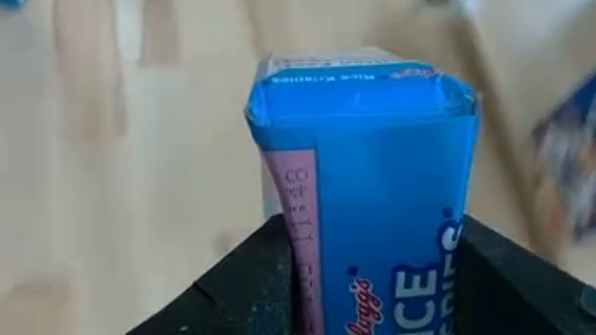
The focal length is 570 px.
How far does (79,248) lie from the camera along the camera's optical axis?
359 millimetres

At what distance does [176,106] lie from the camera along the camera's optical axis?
39.9cm

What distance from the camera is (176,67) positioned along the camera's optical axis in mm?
410

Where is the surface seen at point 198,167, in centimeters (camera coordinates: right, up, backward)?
(-6.5, 0.0, -38.6)

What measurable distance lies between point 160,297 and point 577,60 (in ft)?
1.068

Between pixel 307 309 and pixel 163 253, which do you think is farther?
pixel 163 253

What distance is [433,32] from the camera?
44.5cm

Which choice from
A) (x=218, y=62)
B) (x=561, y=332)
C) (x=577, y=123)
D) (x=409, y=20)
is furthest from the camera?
(x=409, y=20)

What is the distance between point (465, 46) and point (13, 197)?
340 mm

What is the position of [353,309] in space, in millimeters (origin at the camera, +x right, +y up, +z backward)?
(9, -24, -96)

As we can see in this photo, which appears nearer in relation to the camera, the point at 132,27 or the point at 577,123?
the point at 577,123

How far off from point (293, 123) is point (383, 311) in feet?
0.115

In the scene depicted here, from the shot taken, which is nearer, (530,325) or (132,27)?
(530,325)

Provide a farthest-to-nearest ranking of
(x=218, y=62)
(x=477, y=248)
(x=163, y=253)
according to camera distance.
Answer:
(x=218, y=62)
(x=163, y=253)
(x=477, y=248)

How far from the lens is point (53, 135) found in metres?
0.382

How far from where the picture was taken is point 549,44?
397mm

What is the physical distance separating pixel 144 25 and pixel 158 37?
1.5 centimetres

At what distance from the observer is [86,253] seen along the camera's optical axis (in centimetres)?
35.8

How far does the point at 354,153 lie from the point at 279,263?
0.021 metres

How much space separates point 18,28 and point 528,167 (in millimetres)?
360

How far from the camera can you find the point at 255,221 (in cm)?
37.6

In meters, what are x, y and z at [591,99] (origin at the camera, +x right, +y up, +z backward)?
(0.151, 0.035, -0.284)

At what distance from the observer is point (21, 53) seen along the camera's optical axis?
0.402m
